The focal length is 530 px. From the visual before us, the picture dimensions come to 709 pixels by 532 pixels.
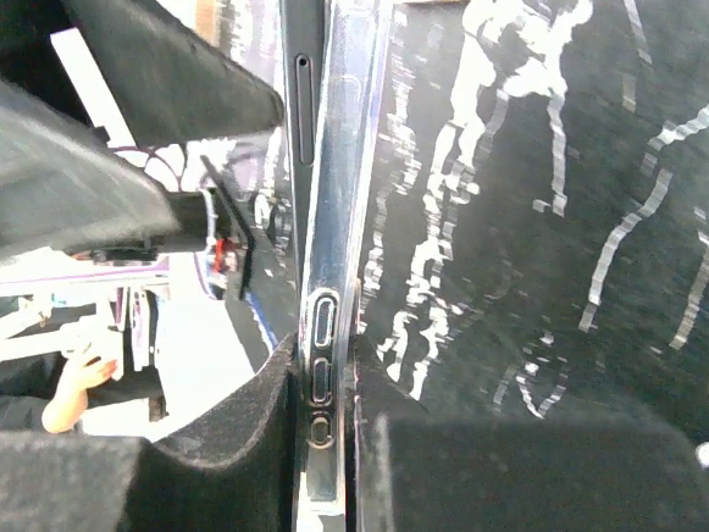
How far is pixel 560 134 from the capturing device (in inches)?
6.85

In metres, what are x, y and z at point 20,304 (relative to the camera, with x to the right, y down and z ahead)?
(-0.875, 0.101, 1.368)

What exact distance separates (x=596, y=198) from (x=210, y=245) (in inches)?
17.09

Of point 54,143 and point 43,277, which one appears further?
point 43,277

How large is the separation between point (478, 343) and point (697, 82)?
0.12 meters

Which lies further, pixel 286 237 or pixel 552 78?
pixel 286 237

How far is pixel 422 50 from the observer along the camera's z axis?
0.776 feet

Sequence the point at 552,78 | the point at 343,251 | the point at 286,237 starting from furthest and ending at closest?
the point at 286,237
the point at 552,78
the point at 343,251

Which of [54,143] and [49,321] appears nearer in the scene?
[54,143]

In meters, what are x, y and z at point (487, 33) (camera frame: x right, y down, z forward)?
(0.050, -0.087, 0.201)

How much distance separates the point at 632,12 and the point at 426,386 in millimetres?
168

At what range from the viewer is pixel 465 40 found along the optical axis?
8.34 inches

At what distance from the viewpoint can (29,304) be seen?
1368 millimetres

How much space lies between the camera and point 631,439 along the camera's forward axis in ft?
0.11

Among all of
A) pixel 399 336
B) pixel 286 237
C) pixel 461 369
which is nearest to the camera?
pixel 461 369

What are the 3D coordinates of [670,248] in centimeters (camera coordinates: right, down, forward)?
(8.7, -0.5, 14.4)

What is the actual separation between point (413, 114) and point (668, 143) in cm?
12.4

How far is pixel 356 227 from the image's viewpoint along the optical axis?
0.342 feet

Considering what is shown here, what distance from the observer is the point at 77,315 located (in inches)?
54.93

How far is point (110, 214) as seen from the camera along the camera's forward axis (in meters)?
0.14

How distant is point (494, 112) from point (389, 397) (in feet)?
0.46

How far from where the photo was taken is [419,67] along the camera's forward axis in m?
0.24

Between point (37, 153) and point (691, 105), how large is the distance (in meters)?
0.17
